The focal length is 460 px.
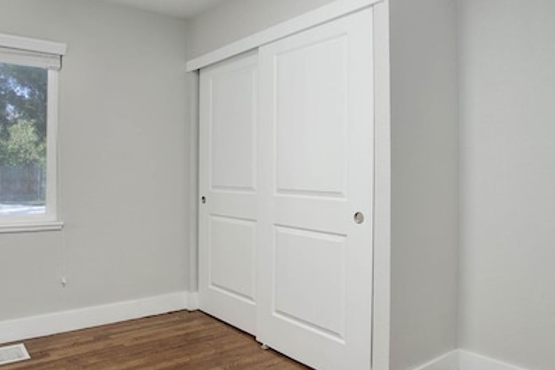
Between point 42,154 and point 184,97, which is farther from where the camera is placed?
point 184,97

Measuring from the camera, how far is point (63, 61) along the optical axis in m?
3.25

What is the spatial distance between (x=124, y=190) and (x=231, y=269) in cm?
107

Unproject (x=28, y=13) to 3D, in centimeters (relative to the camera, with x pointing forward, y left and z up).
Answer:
(308, 179, 124)

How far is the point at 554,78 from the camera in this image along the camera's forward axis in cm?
258

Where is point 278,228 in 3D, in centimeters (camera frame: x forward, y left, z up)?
(311, 0, -29)

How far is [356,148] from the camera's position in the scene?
2.58 meters

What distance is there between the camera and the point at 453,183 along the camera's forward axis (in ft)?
9.50

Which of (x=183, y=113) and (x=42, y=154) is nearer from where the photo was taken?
(x=42, y=154)

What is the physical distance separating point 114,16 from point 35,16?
24.0 inches

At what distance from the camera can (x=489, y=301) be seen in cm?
283

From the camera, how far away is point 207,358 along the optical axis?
9.70 feet

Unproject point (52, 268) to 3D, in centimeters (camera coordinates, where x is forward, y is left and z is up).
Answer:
(324, 166, -61)

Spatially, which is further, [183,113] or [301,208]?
[183,113]

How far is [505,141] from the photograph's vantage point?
276 cm

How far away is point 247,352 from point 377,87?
6.14ft

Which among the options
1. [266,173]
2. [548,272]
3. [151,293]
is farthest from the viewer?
[151,293]

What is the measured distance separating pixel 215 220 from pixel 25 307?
155 centimetres

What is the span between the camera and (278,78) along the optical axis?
304cm

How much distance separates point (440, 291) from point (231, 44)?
221 cm

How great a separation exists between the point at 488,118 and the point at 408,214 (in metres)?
0.80

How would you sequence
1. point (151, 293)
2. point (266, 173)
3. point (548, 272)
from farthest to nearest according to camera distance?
point (151, 293) > point (266, 173) > point (548, 272)

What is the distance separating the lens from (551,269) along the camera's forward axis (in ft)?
8.56
